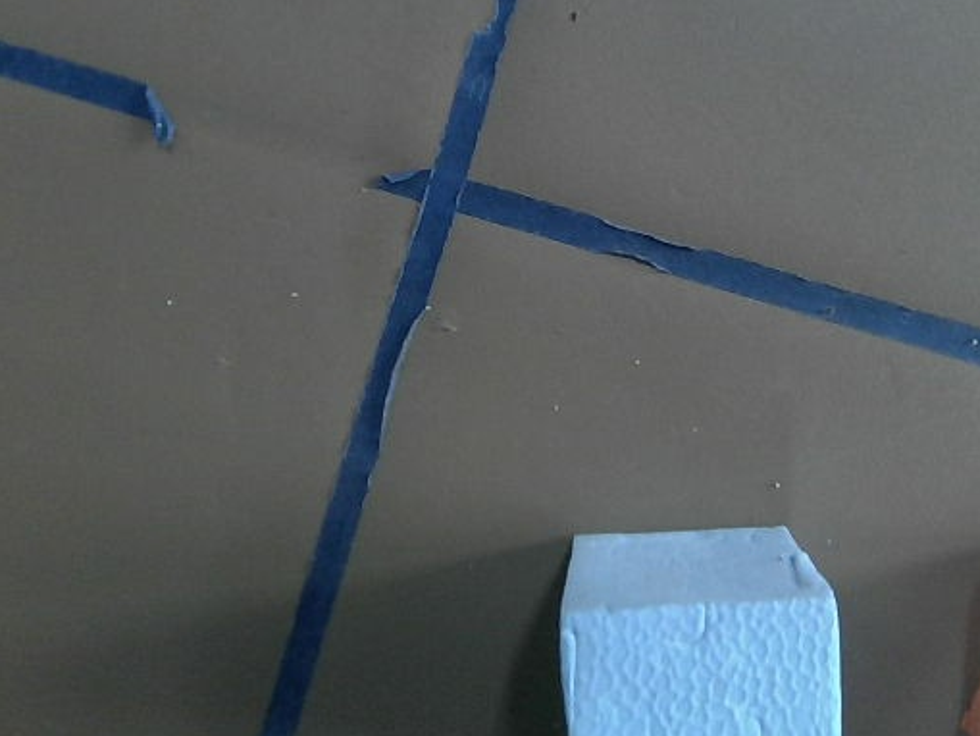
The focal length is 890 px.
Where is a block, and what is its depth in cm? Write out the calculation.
Pixel: (697, 634)
Endpoints: (561, 633), (836, 633)
Apparent size = 836 - 561 = 275 px
True size ~ 5.8 cm
Depth = focal length * true size / apparent size = 890 * 5.8 / 275 = 18.8 cm
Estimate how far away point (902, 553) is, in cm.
24.8
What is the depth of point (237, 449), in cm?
25.0
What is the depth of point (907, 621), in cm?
24.7
